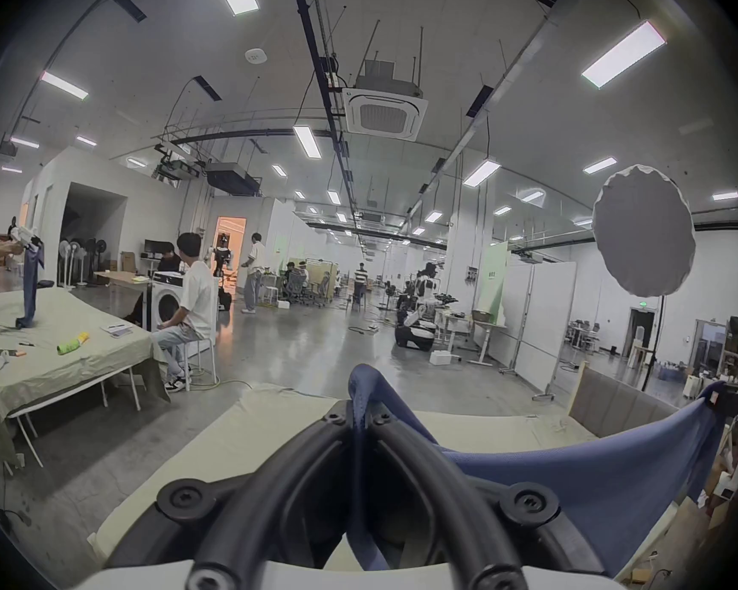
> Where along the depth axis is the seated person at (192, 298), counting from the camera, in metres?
1.423 m
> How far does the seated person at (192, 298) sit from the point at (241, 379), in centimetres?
99.3 cm
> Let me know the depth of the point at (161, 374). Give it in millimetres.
1148 mm
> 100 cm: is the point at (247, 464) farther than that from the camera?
Nope
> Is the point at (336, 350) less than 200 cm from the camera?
Nope
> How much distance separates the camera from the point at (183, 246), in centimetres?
144.9 cm
